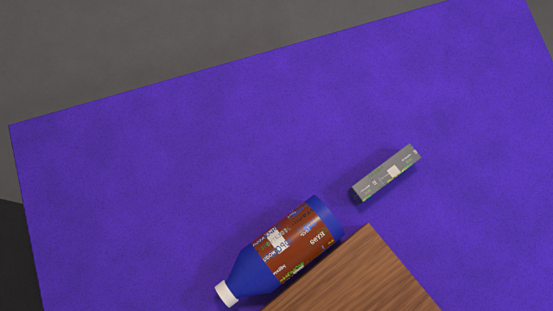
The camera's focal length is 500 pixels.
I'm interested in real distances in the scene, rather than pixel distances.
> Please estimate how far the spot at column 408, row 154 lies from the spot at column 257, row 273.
24 centimeters
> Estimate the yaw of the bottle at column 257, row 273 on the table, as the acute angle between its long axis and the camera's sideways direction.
37°
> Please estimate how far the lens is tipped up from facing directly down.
12°
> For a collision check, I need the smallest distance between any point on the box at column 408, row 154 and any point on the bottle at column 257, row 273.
4 centimeters
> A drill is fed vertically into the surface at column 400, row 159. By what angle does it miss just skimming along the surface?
90°
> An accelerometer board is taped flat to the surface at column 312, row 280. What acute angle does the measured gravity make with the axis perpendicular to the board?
0°
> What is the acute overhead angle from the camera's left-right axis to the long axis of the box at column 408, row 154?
37°
